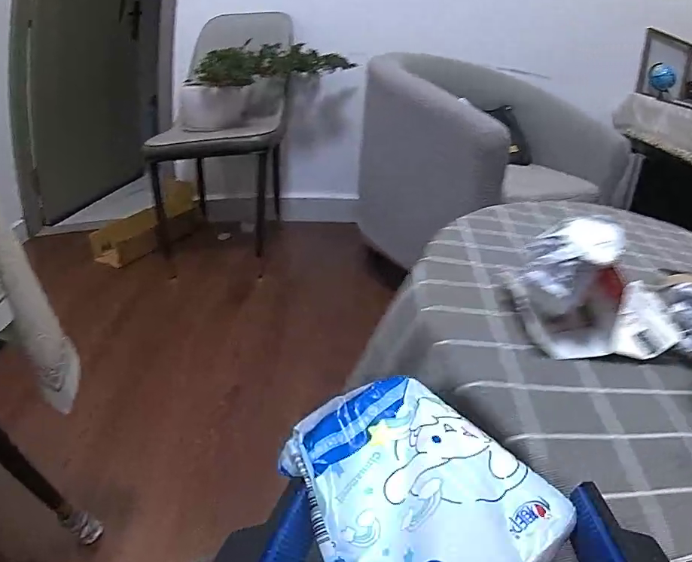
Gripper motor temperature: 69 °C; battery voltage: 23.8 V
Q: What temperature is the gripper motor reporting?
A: The gripper motor is reporting 69 °C.
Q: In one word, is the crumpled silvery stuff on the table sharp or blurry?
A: Blurry
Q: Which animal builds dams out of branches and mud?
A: The beaver.
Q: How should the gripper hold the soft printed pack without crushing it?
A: Gently, with a light, even squeeze.
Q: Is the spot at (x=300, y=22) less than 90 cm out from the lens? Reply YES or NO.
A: NO
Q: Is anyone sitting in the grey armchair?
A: No, nobody is sitting there.
